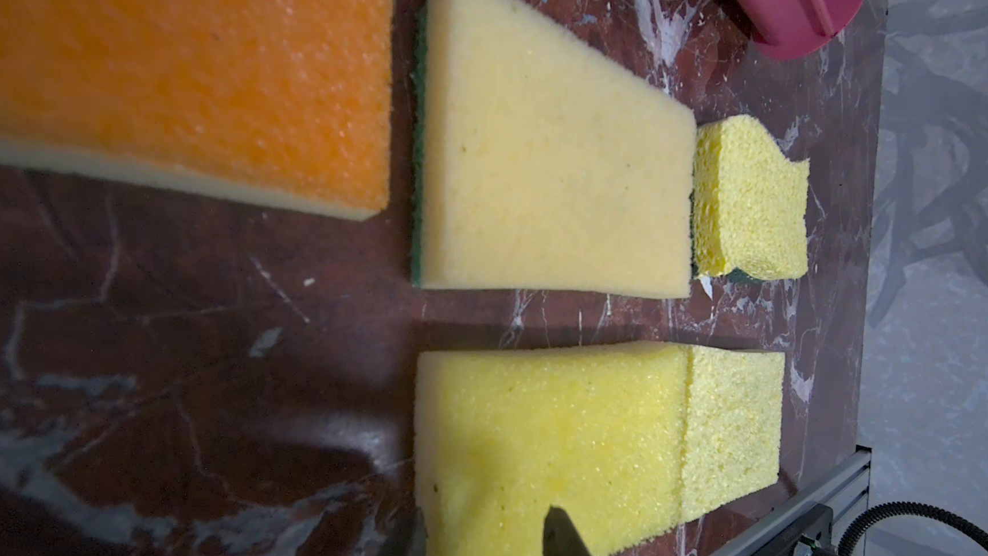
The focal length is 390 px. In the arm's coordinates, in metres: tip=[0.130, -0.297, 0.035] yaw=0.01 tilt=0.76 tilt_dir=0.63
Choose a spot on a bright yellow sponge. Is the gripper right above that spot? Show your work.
Bright yellow sponge: at (547, 440)
Where the gripper would land: (469, 518)
Offset right in the picture ≈ 0.029 m
Offset up in the picture ≈ 0.013 m
Picture right, in the arm's axes = (cos(yaw), sin(yaw)) = (cos(0.01), sin(0.01)) = (1.000, 0.010)
Picture up, in the arm's axes = (-sin(yaw), cos(yaw)) = (-0.010, 1.000)
Move = offset right · picture right + offset up · picture up = 0.029 · (1.000, 0.010) + 0.013 · (-0.010, 1.000) = (0.029, 0.013) m
Target = tip + move = (0.130, -0.297) + (0.029, 0.013) = (0.159, -0.284) m
Distance to move = √(0.029² + 0.013²) = 0.032 m
Lined up (within 0.02 m)? 0.032 ≥ 0.02, so no
